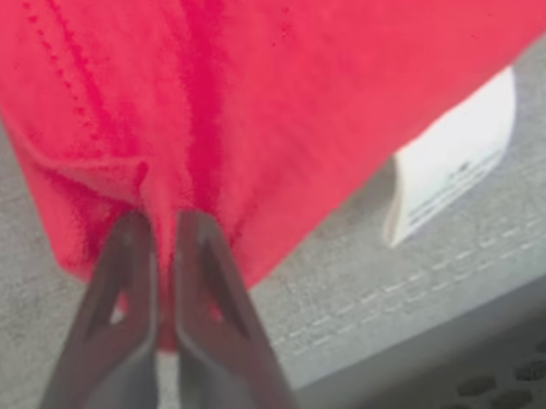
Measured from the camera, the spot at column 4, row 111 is 10.2 cm away.
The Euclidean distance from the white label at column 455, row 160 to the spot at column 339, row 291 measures 3.4 cm.
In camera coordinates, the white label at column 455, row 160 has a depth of 13.0 cm.
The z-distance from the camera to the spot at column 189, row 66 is 11.3 cm.
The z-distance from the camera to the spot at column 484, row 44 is 12.9 cm.
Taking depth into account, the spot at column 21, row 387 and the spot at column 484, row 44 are 10.3 cm apart.
